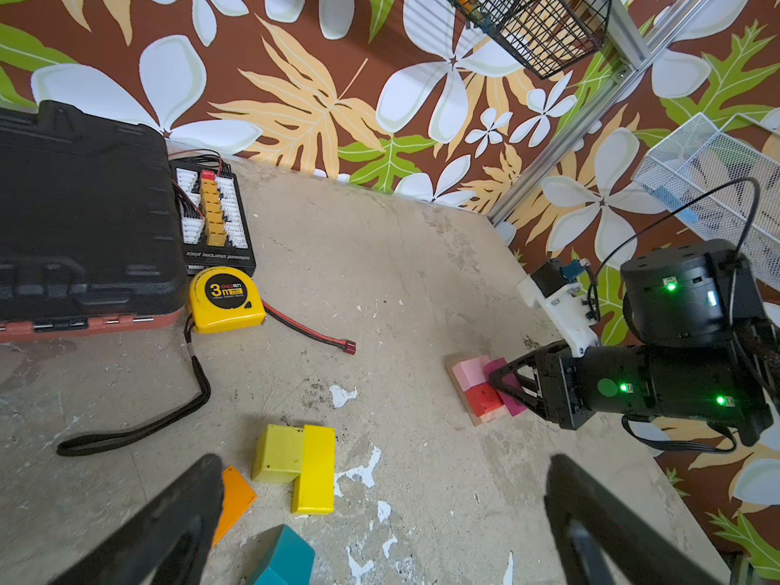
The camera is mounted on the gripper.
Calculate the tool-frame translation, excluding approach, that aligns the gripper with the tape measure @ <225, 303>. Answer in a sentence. The in-plane displacement from the gripper axis to the tape measure @ <225, 303> amounts to 135 mm to the left and 51 mm down.
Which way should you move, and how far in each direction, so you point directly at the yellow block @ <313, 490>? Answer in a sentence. For the TCP to aim directly at the yellow block @ <313, 490>, the required in-plane correction is 51 mm to the left and 150 mm down.
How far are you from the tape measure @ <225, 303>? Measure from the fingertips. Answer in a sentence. The gap from the gripper tips to the tape measure @ <225, 303> is around 239 mm.
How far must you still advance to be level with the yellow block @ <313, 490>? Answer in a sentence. Ignoring sideways offset, the yellow block @ <313, 490> is ahead of the fingertips along the gripper's pointing direction by 97 mm.
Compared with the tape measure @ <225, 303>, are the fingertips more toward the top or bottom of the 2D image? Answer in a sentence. The fingertips are nearer the bottom of the 2D image than the tape measure @ <225, 303>.
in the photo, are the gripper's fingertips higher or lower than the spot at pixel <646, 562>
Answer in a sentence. In the photo, the gripper's fingertips appear higher than the spot at pixel <646, 562>.
